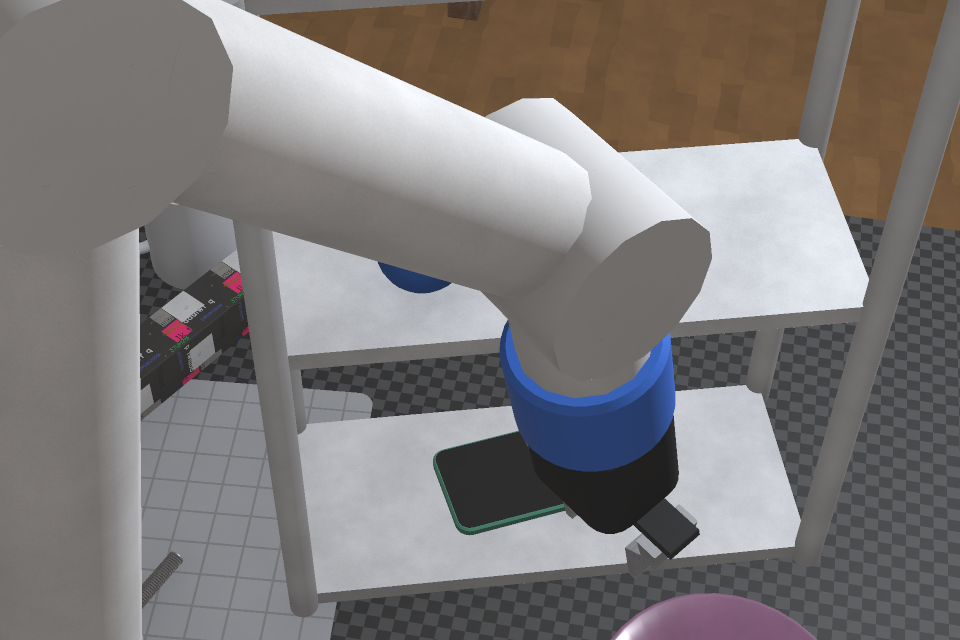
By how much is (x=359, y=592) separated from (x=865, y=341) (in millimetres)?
401

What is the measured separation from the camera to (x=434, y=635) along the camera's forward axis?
3.640 ft

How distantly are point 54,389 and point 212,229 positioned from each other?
84.8cm

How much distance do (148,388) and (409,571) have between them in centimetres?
25.9

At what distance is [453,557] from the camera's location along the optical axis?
1137mm

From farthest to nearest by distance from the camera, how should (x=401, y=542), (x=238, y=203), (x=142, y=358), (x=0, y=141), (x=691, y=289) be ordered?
(x=142, y=358) → (x=401, y=542) → (x=691, y=289) → (x=238, y=203) → (x=0, y=141)

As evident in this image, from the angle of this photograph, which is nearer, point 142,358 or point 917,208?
point 917,208

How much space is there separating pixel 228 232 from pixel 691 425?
41.1 cm

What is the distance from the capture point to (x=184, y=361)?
1.242m

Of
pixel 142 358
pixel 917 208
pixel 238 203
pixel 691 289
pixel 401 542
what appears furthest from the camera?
pixel 142 358

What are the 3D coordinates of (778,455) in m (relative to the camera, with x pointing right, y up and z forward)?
(0.228, -0.104, 1.201)

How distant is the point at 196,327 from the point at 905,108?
161.2cm

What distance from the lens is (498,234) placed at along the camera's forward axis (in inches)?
20.86

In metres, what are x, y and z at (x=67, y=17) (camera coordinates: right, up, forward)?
(-0.093, 0.068, 0.353)

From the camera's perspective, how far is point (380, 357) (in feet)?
3.063

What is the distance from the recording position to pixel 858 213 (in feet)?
7.758

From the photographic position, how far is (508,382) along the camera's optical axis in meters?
0.667

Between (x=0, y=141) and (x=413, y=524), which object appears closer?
(x=0, y=141)

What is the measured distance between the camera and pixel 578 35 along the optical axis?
8.677 ft

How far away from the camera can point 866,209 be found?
7.777 ft

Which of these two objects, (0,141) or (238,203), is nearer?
(0,141)

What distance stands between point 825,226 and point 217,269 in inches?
20.45

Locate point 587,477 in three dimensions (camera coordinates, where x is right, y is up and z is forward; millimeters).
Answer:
(48, -70, 695)
